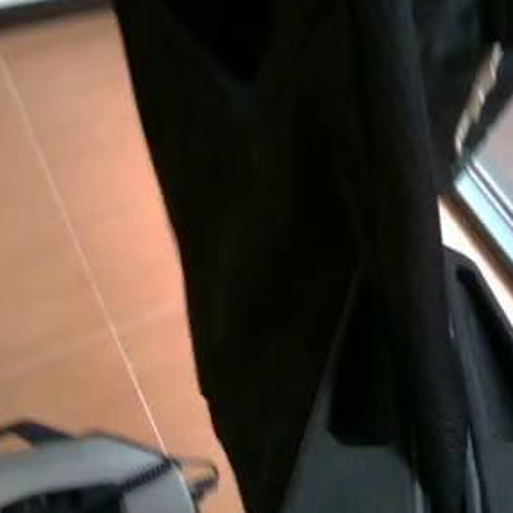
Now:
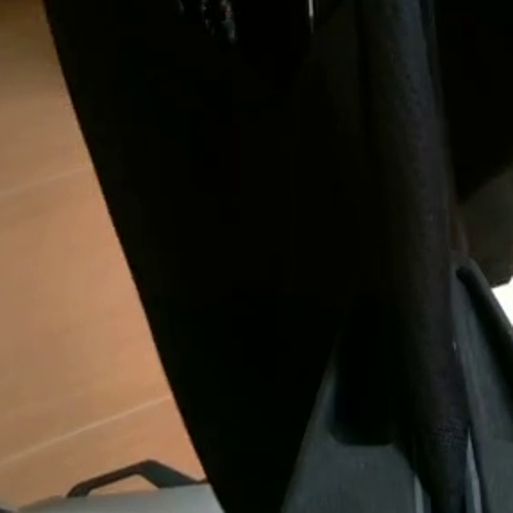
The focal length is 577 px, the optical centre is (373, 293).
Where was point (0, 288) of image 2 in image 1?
out of view
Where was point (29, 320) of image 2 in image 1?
out of view
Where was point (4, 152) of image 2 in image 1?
out of view
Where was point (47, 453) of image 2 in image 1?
out of view
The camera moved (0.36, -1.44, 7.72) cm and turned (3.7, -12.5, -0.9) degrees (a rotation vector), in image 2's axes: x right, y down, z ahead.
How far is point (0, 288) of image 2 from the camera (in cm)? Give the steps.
Same point in image 1: out of view, so can't triangulate
Depth ≈ 139.0 cm
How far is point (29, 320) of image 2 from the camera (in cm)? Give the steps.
Same point in image 1: out of view, so can't triangulate
Depth ≈ 134.0 cm
